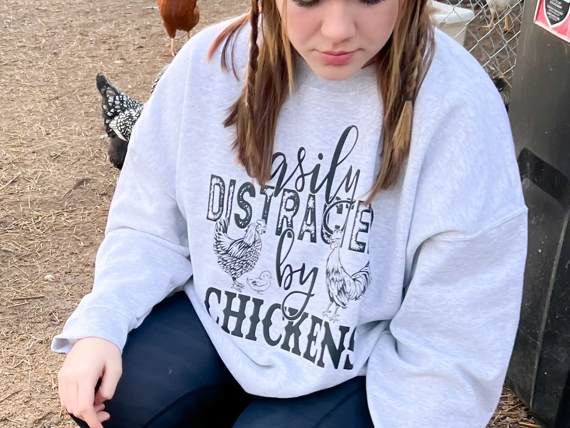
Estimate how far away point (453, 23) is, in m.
4.031
